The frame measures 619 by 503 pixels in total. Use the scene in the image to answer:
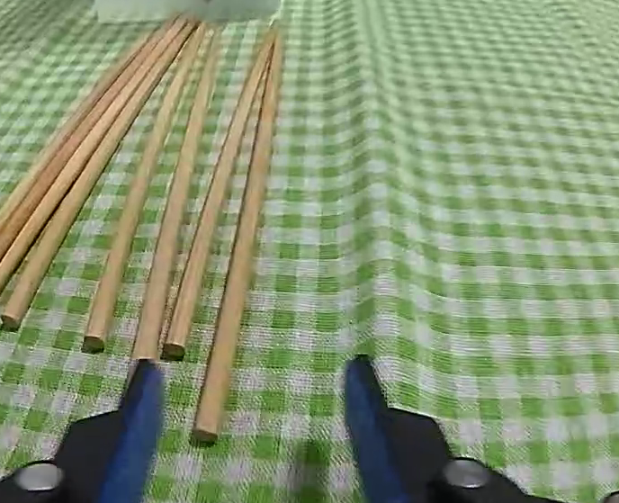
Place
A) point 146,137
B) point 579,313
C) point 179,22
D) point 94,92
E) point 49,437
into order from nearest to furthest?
point 49,437 < point 579,313 < point 146,137 < point 94,92 < point 179,22

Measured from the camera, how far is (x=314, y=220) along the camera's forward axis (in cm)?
19.8

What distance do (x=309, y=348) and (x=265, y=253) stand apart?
0.041 meters

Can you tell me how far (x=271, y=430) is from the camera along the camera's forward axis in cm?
14.1

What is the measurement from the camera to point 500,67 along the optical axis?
0.285 metres

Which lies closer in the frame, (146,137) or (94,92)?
(146,137)

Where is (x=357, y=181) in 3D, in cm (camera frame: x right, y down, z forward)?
(1.8, -2.6, 20.6)

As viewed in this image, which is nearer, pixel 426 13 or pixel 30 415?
pixel 30 415

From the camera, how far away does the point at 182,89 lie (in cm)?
26.0

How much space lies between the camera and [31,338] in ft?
0.517

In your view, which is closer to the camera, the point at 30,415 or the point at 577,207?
the point at 30,415

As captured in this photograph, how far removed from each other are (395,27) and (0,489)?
32.0 cm

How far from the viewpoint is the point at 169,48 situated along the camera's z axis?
11.36 inches

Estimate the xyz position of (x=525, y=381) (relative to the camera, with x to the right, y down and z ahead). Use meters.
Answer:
(0.064, 0.038, 0.152)

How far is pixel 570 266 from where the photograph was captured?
7.24 inches

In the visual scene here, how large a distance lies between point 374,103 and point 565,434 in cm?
16.0

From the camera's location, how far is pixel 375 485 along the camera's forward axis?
8.8 cm

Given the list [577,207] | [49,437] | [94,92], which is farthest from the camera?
[94,92]

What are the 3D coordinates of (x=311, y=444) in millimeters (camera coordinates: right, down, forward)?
(1, 50, 139)

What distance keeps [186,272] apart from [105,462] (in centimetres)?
9.9

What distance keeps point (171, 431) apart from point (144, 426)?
43 mm

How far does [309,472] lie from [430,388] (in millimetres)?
42

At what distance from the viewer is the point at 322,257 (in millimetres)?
185
